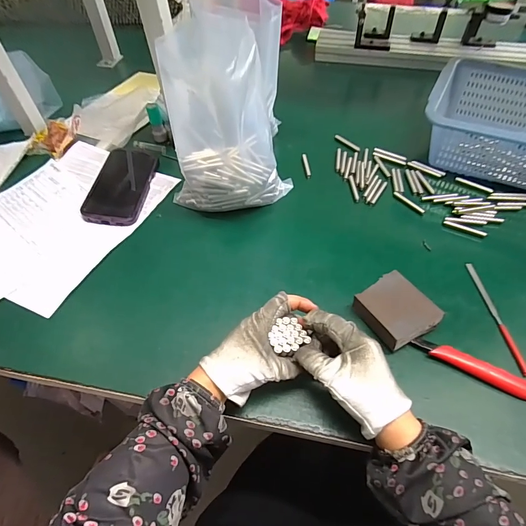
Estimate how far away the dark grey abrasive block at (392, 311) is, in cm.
40.6
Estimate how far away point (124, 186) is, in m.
0.54
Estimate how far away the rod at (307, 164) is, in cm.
58.2
